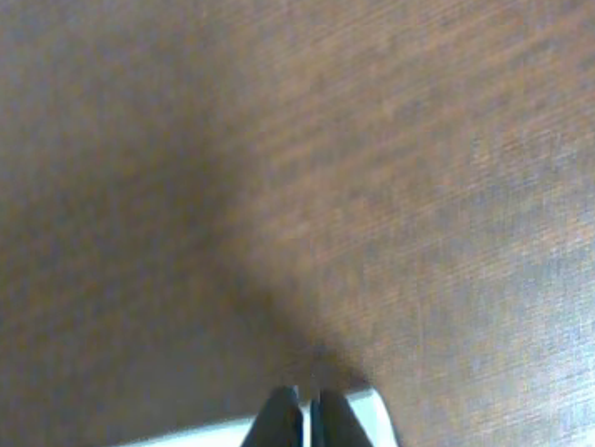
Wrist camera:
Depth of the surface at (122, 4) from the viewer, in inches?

~6.4 in

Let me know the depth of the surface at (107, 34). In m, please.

~0.164 m

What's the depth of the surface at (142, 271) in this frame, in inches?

~6.7 in

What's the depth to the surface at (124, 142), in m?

~0.167 m

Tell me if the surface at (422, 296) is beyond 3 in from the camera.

yep

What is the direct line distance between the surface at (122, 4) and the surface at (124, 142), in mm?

~42 mm

